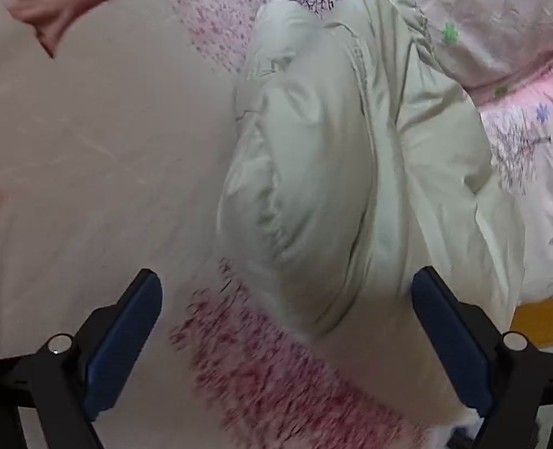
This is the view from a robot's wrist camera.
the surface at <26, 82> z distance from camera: 10 cm
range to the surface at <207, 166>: 17 cm
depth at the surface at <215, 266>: 17 cm
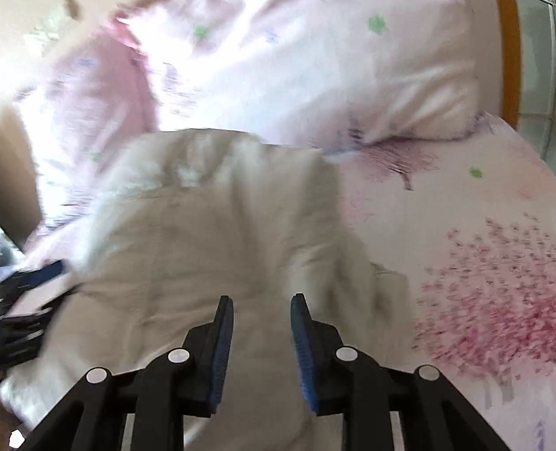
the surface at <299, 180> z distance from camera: 16 cm
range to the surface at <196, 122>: 41 cm
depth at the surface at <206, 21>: 31 cm
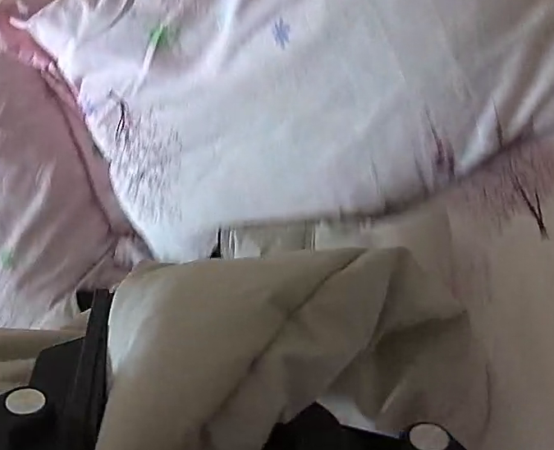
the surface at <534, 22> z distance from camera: 36 cm
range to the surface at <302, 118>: 42 cm
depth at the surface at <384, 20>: 36 cm
